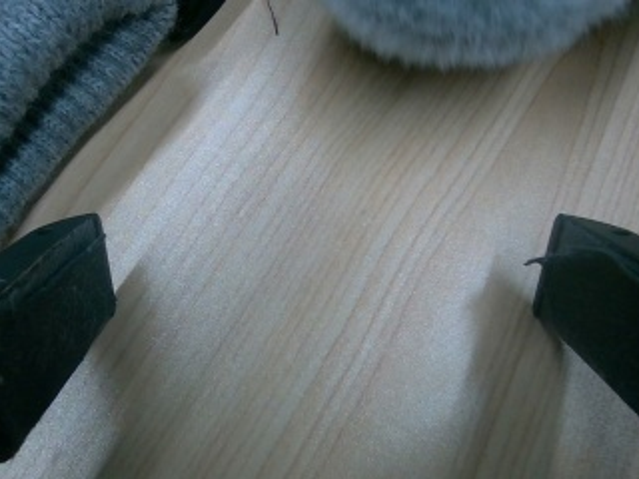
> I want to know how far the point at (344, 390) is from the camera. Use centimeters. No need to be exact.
About 9 centimeters.
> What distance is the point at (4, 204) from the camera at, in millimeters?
91 millimeters, roughly.
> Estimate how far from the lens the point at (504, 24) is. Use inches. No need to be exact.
4 inches.
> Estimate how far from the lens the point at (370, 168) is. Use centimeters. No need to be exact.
Looks like 11 centimeters.
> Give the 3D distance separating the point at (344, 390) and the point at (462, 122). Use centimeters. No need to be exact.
That's roughly 8 centimeters.
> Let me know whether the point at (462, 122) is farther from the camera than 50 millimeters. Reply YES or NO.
YES.
